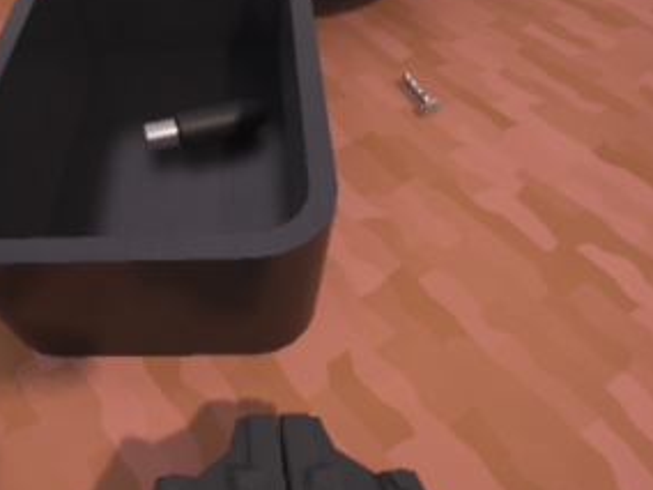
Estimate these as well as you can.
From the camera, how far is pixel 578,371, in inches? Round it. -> 6 inches or so.
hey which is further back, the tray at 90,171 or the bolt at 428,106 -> I think the bolt.
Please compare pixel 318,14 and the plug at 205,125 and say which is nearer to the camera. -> It's the plug at 205,125.
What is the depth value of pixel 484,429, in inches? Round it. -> 5 inches, roughly.
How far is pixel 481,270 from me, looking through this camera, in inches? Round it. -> The depth is 6 inches.
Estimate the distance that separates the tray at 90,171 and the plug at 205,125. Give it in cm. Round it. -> About 5 centimeters, straight-line.
